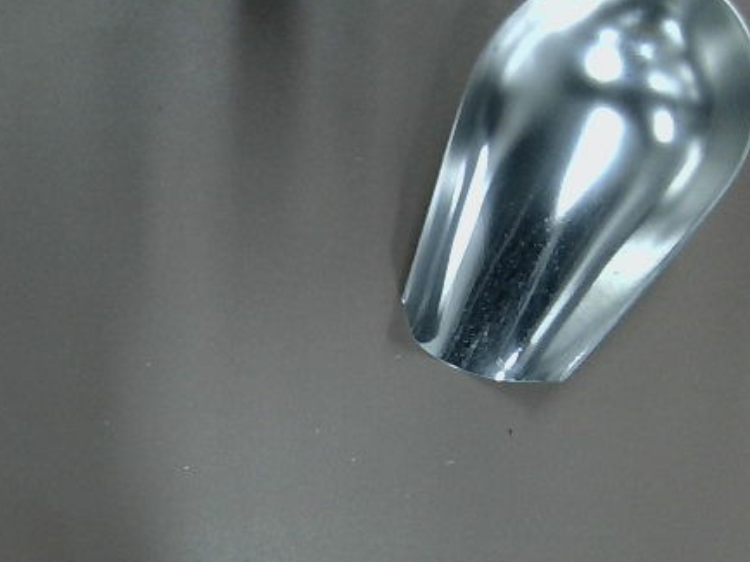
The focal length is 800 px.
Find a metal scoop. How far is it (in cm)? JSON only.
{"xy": [586, 170], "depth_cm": 27.6}
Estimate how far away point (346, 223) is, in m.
0.306
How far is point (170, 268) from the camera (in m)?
0.307
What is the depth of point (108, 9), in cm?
29.4
